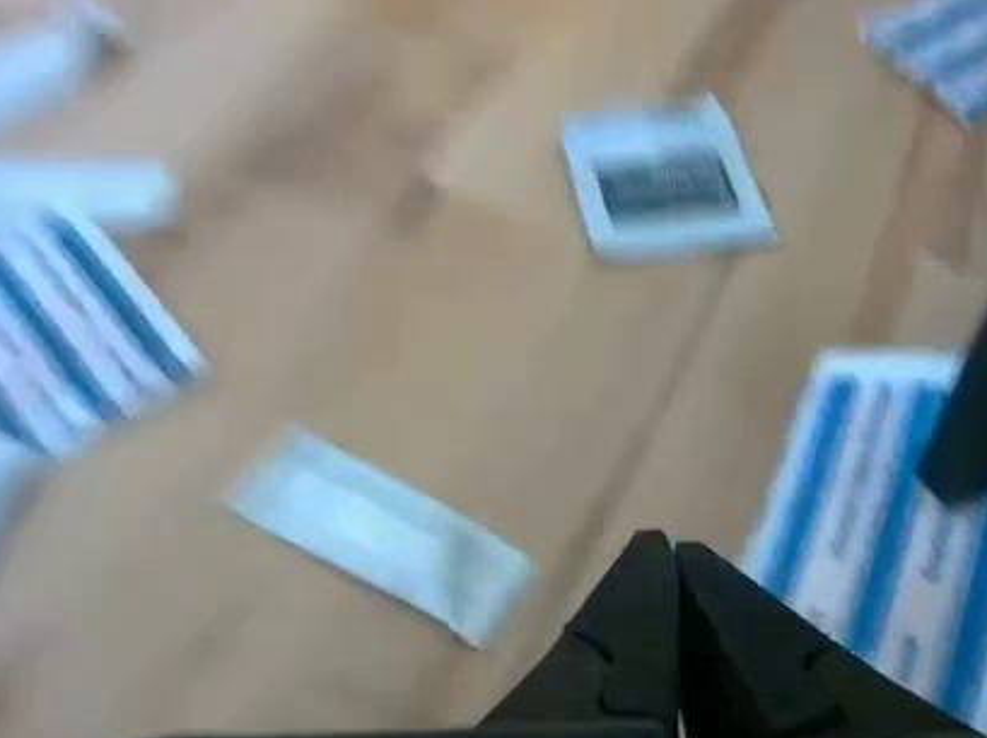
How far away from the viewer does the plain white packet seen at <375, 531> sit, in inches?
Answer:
Approx. 6.3 inches.
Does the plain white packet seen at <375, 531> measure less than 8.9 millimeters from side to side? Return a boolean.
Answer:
False
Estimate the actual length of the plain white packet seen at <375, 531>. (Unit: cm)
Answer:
Approx. 6.3 centimeters.
